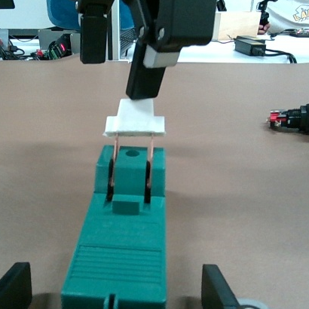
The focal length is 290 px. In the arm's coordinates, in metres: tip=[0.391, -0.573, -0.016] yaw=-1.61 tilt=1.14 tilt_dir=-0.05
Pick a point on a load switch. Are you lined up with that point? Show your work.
Load switch: pixel (119, 242)
Spot straight below the gripper: (117, 280)
Error right in the picture ≈ 0.002 m
Error up in the picture ≈ -0.007 m, ignoring height (the point only appears above the landing spot because of the viewpoint)
Picture right, in the arm's axes = (cos(yaw), sin(yaw)) = (cos(-1.61), sin(-1.61)) = (-0.039, -0.999)
Picture up, in the arm's axes = (-sin(yaw), cos(yaw)) = (0.999, -0.039)
Move = error right × picture right + error up × picture up = 0.002 × (-0.039, -0.999) + (-0.007) × (0.999, -0.039) = (-0.007, -0.002) m
Goal = tip + move = (0.391, -0.573) + (-0.007, -0.002) = (0.384, -0.575) m
Distance to move = √((-0.007)² + (-0.002)²) = 0.007 m
Lined up (within 0.02 m)? 0.007 < 0.02, so yes
